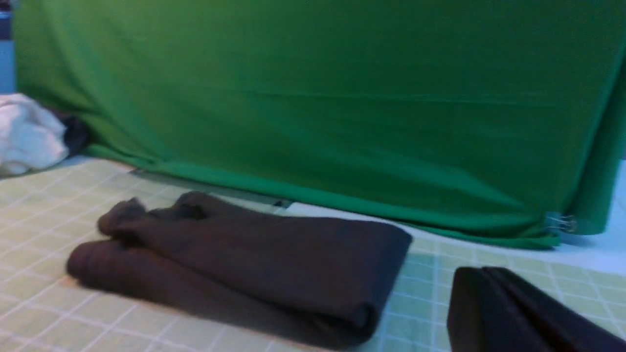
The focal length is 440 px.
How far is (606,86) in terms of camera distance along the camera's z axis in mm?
574

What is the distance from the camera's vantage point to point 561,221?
623 mm

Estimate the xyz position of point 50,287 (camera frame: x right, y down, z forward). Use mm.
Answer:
(-274, 104, 450)

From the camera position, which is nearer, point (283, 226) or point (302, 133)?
point (283, 226)

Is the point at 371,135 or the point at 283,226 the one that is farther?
the point at 371,135

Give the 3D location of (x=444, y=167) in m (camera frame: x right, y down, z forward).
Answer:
(0.179, -0.024, 0.647)

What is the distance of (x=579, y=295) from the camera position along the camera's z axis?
521 millimetres

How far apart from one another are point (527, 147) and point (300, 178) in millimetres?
338

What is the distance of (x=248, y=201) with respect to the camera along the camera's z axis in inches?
27.74

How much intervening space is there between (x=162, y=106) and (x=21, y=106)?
0.752ft

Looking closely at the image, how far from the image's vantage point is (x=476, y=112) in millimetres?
613

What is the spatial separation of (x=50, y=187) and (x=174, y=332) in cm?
40.7

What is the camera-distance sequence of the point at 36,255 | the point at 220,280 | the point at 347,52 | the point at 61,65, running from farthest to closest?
the point at 61,65 → the point at 347,52 → the point at 36,255 → the point at 220,280

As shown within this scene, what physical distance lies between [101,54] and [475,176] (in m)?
0.678

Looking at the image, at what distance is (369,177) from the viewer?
682 millimetres

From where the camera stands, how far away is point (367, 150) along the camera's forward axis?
676mm

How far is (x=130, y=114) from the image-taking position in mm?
810

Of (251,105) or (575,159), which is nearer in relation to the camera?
(575,159)

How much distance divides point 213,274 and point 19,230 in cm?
29.7

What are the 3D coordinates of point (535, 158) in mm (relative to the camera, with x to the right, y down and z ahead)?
(292, -35, 609)

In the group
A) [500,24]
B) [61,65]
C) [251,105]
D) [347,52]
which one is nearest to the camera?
[500,24]

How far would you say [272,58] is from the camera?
0.684 m

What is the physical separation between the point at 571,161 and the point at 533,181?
0.177 ft
